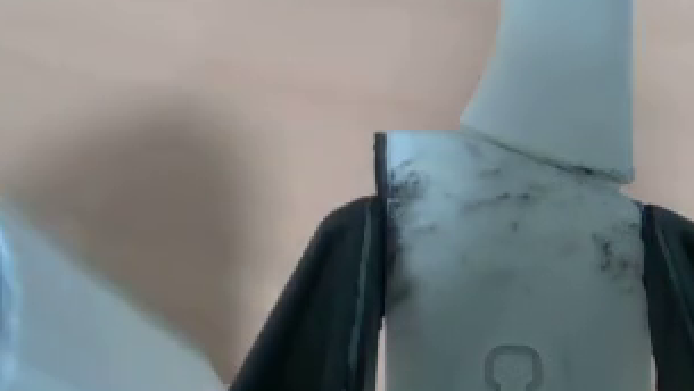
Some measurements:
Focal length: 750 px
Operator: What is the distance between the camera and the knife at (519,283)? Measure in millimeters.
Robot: 130
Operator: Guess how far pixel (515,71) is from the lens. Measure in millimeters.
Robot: 138
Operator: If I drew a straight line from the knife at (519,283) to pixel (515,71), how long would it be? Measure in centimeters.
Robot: 4.0
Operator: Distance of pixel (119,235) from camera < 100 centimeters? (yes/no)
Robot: Yes.
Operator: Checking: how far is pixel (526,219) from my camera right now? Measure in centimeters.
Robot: 13.2
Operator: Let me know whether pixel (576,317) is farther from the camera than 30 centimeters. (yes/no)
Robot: No.
